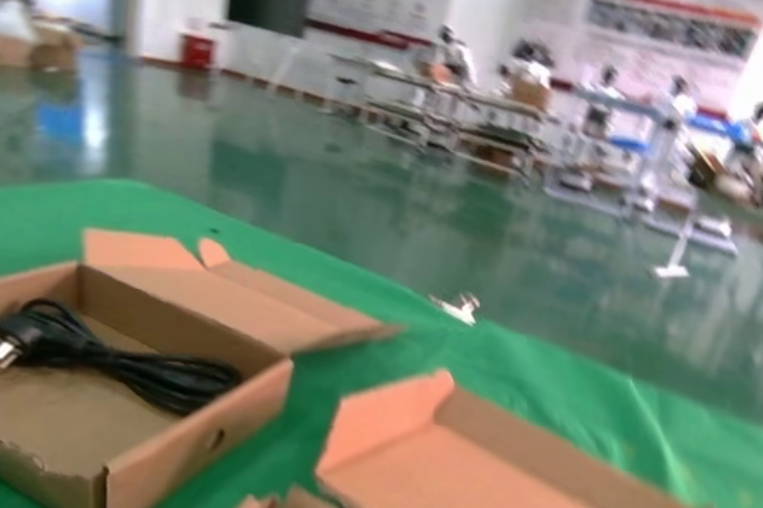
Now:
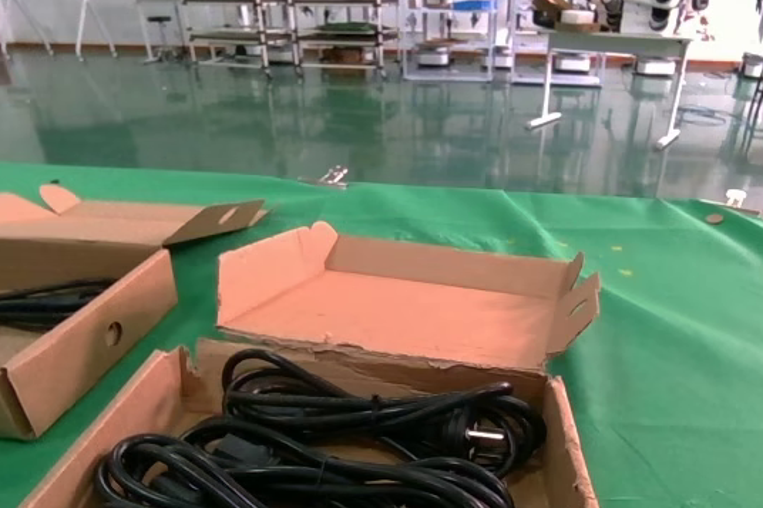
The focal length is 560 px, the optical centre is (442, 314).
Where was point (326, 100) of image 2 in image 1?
[465, 189]
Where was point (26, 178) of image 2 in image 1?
[192, 220]
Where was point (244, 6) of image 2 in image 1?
[420, 90]
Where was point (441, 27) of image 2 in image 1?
[593, 155]
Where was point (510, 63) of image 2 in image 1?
[649, 206]
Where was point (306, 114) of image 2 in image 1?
[442, 196]
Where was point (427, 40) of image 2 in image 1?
[576, 163]
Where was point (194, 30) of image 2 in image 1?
[371, 98]
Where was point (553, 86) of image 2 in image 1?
[688, 242]
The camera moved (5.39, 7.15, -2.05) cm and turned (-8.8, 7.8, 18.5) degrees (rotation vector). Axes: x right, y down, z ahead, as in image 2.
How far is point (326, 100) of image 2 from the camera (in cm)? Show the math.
Match in image 1: (465, 189)
Lens distortion: small
Without the rotation = (465, 189) rotated by (8.8, -7.8, -18.5) degrees = (331, 106)
Shift in y = 106 - 100 = 6 px, too small to triangulate
Depth by eye ~ 402.1 cm
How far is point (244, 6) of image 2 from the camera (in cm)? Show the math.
Match in image 1: (420, 90)
Lens distortion: small
Without the rotation = (420, 90) rotated by (8.8, -7.8, -18.5) degrees = (247, 11)
Shift in y = 11 - 6 = 5 px, too small to triangulate
Depth by eye ~ 486.2 cm
